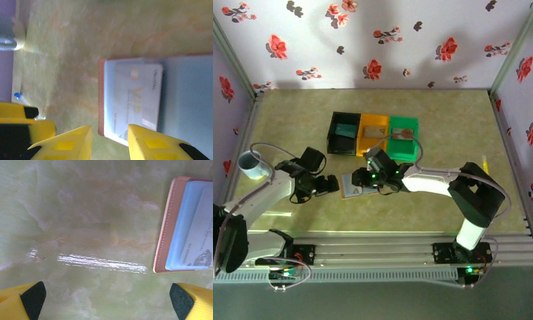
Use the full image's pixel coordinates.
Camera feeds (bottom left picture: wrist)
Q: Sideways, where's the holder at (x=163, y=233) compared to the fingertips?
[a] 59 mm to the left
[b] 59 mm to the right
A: b
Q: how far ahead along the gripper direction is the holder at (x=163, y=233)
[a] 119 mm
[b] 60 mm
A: b
